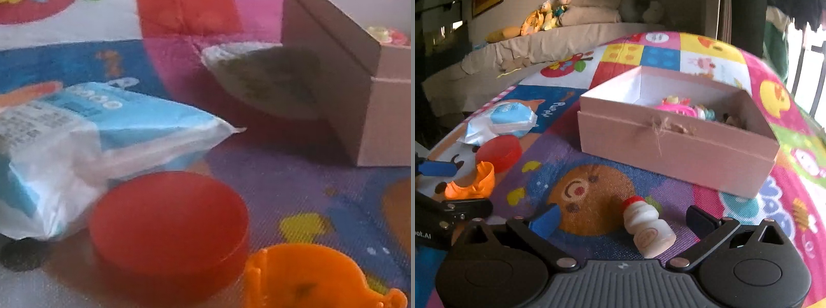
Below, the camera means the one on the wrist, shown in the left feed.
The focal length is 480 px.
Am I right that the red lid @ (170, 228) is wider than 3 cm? yes
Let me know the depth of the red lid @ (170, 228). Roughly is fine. Somewhere near 18 cm.
